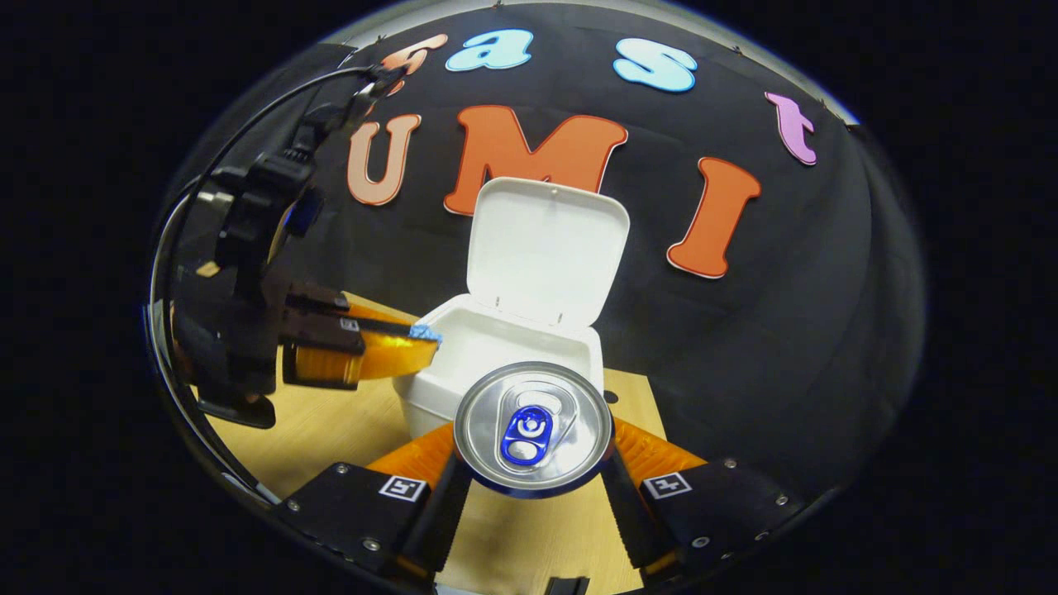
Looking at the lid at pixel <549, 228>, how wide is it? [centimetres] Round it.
19 centimetres
